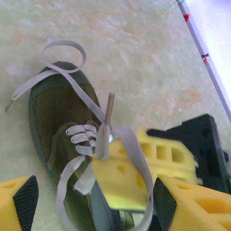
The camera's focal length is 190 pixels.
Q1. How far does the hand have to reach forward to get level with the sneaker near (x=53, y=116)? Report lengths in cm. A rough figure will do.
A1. Estimated 13 cm.

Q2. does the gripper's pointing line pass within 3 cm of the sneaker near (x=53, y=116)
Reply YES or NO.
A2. NO

